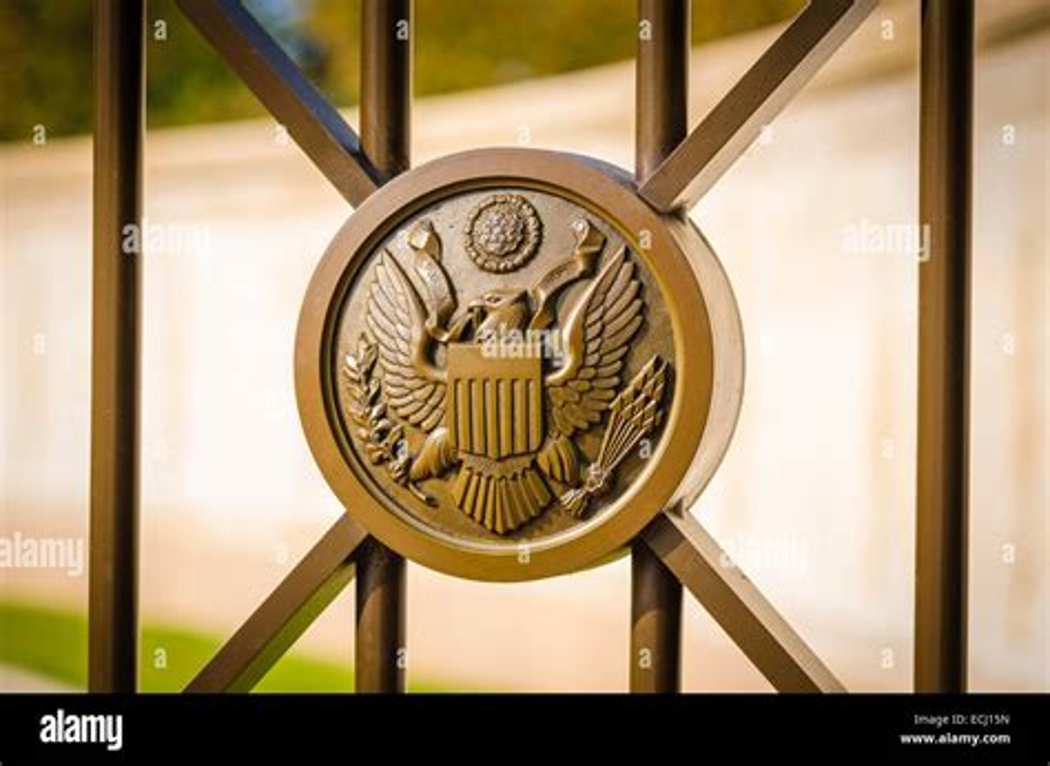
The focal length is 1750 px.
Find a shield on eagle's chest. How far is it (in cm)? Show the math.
Position in the image: (492, 401)
Edge pixels: (472, 344), (515, 454)
Span in pixels = sqrt((515 - 472)^2 + (454 - 344)^2) = 118 px
Physical span: about 4.8 cm
Depth = focal length * physical span / span in pixels = 1750 * 4.8 / 118 = 71.2 cm
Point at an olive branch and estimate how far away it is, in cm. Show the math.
Position in the image: (375, 415)
Edge pixels: (357, 342), (399, 483)
Span in pixels = sqrt((399 - 357)^2 + (483 - 342)^2) = 147 px
Physical span: about 6.1 cm
Depth = focal length * physical span / span in pixels = 1750 * 6.1 / 147 = 72.6 cm
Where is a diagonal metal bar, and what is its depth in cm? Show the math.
Position in the image: (736, 605)
Edge pixels: (656, 519), (818, 689)
Span in pixels = sqrt((818 - 656)^2 + (689 - 519)^2) = 235 px
Physical span: about 9.3 cm
Depth = focal length * physical span / span in pixels = 1750 * 9.3 / 235 = 69.3 cm
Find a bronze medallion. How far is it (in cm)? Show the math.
Position in the image: (515, 364)
Edge pixels: (297, 381), (740, 346)
Span in pixels = sqrt((740 - 297)^2 + (381 - 346)^2) = 444 px
Physical span: about 18.0 cm
Depth = focal length * physical span / span in pixels = 1750 * 18.0 / 444 = 70.9 cm
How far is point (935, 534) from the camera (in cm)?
67.9
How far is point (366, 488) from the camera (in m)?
0.73
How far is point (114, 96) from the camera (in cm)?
75.2
